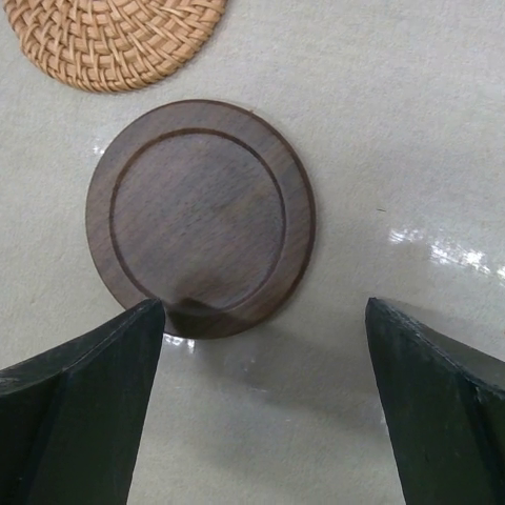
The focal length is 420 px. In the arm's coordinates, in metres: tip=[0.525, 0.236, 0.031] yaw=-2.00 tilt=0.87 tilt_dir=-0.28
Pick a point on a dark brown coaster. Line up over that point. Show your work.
Dark brown coaster: at (201, 205)
Going straight down, the gripper lands at: (265, 307)
Offset right in the image: about -0.024 m
Offset up in the image: about 0.038 m
Image right, in the arm's axes = (cos(yaw), sin(yaw)) = (cos(-2.00), sin(-2.00)) = (-0.416, -0.909)
Image up, in the arm's axes = (-sin(yaw), cos(yaw)) = (0.909, -0.416)
Move = offset right * image right + offset up * image up = -0.024 * (-0.416, -0.909) + 0.038 * (0.909, -0.416) = (0.045, 0.006) m
Target = tip + move = (0.525, 0.236) + (0.045, 0.006) = (0.570, 0.242) m
Length of the move = sqrt(0.045^2 + 0.006^2) = 0.045 m
Lined up already (within 0.02 m)? 0.045 >= 0.02, so no
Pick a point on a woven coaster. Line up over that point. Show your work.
Woven coaster: at (94, 44)
Going straight down, the gripper lands at: (265, 307)
Offset right in the image: about -0.065 m
Offset up in the image: about 0.100 m
Image right, in the arm's axes = (cos(yaw), sin(yaw)) = (cos(-2.00), sin(-2.00)) = (-0.416, -0.909)
Image up, in the arm's axes = (-sin(yaw), cos(yaw)) = (0.909, -0.416)
Move = offset right * image right + offset up * image up = -0.065 * (-0.416, -0.909) + 0.100 * (0.909, -0.416) = (0.118, 0.017) m
Target = tip + move = (0.525, 0.236) + (0.118, 0.017) = (0.643, 0.253) m
Length of the move = sqrt(0.118^2 + 0.017^2) = 0.119 m
Lined up already (within 0.02 m)? 0.119 >= 0.02, so no
